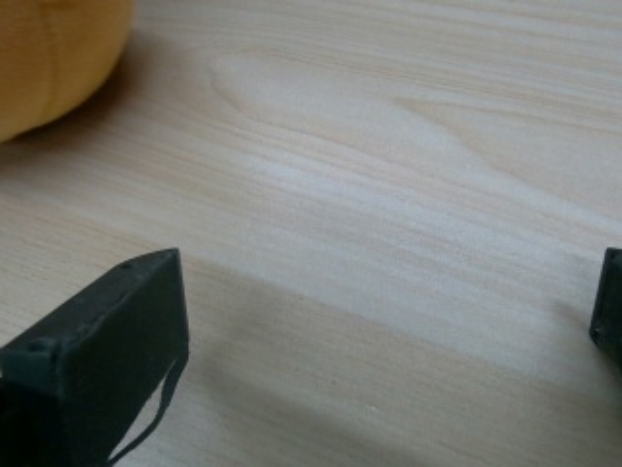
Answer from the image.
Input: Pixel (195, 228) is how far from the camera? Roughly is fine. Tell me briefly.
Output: 123 mm or so.
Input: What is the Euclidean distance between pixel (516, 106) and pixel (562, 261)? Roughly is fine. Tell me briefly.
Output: About 52 mm apart.
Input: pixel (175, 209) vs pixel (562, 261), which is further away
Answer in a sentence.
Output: Pixel (175, 209) lies farther out.
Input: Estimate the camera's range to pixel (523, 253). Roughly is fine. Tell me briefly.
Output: Somewhere near 103 mm.
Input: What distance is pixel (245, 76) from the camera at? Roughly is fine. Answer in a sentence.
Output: It's roughly 148 mm from the lens.
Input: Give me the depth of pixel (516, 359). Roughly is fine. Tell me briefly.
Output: Depth: 92 mm.
